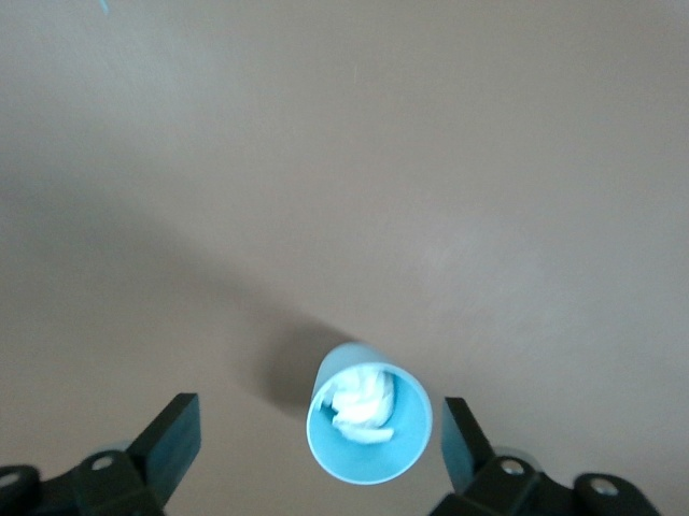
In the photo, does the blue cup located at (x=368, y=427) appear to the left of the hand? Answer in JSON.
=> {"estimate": false}
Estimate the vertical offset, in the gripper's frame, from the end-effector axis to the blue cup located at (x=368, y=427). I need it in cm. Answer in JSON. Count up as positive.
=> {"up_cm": -6.1}
